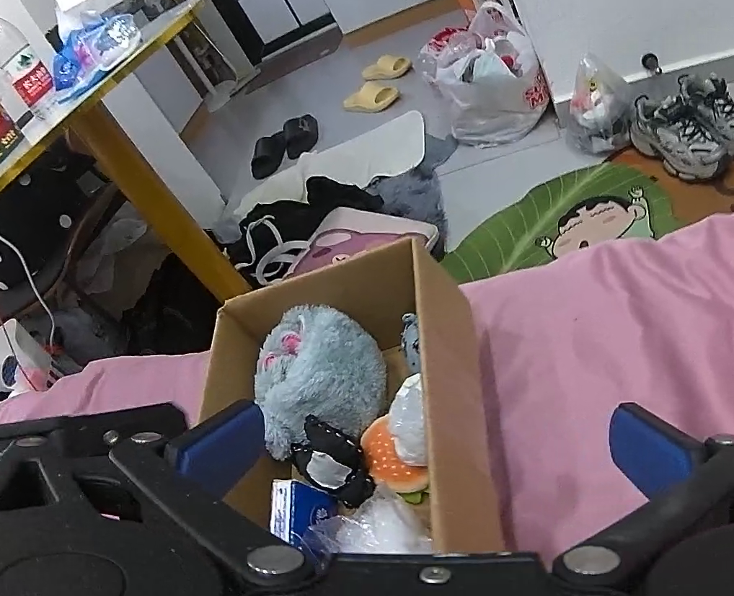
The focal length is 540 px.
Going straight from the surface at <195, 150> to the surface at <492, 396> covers 94.2 in.
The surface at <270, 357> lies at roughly 14.1 in from the camera.
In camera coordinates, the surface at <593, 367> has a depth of 12.4 in.
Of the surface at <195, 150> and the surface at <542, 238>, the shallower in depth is the surface at <542, 238>.
